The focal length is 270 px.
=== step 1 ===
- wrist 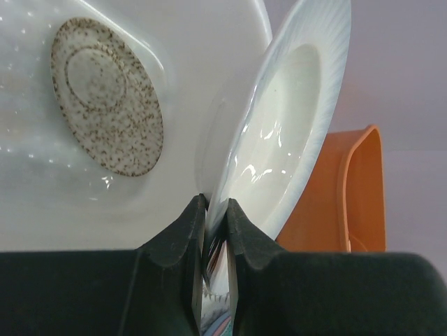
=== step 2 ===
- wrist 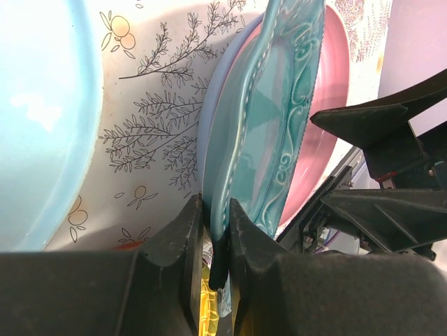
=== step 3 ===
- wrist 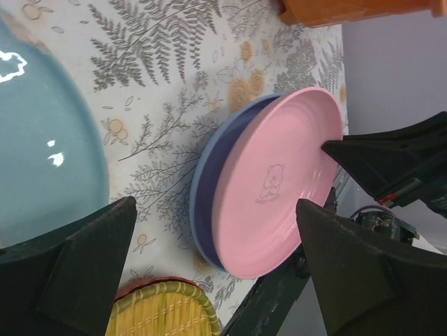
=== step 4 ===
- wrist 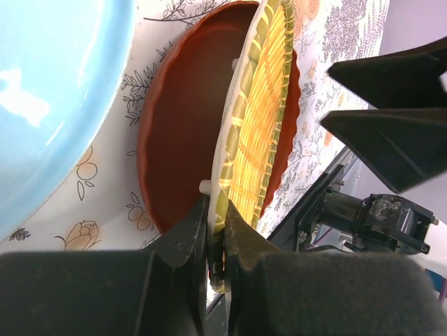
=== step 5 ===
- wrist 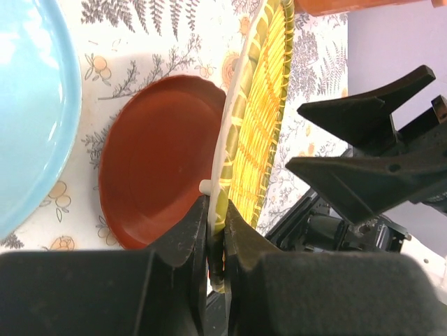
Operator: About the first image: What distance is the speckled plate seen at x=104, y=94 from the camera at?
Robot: ~29.4 cm
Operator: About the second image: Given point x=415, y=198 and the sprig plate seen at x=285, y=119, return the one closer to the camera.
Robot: point x=415, y=198
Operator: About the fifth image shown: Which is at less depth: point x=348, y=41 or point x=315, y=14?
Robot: point x=315, y=14
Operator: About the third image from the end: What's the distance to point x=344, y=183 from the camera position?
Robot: ~64.4 cm
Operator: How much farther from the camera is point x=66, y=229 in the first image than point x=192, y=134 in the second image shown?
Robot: 8.7 cm
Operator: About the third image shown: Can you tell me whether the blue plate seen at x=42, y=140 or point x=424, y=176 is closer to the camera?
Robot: the blue plate seen at x=42, y=140
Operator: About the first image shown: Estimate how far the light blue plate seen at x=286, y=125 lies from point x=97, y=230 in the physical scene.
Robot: ~22.8 cm
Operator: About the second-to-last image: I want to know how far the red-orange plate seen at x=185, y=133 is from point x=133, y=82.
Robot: ~4.4 cm
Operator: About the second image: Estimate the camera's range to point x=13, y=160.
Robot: ~10.3 cm
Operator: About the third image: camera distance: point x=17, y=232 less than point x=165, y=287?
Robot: yes
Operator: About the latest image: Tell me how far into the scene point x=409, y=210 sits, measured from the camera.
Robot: ~66.1 cm
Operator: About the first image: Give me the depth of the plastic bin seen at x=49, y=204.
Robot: ~26.7 cm
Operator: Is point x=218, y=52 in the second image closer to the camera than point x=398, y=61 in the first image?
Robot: yes
